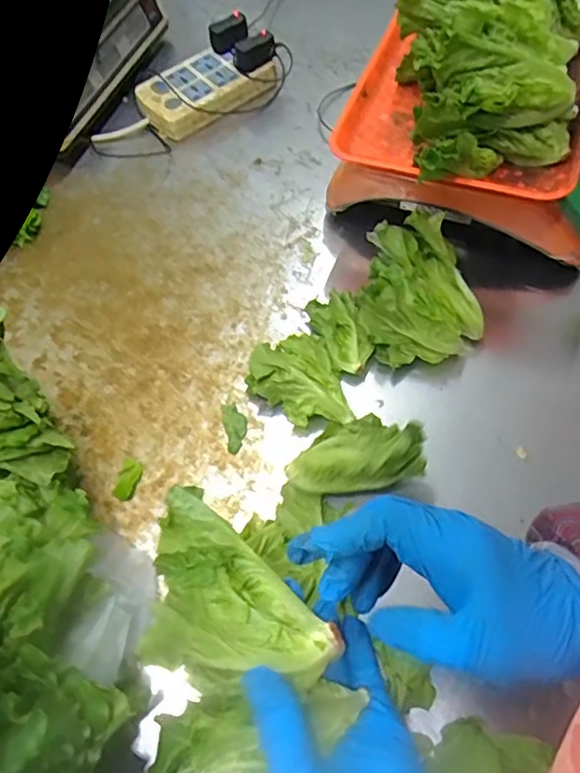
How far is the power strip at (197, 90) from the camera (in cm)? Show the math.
Edges: (150, 123), (273, 60)
Physical size ~ 18.7 cm
Size in the image = sqrt((273 - 150)**2 + (123 - 60)**2) = 138 px
Focal length ~ 590 px
Distance from the camera = focal length * physical size / size in the image = 590 * 18.7 / 138 = 79.9 cm
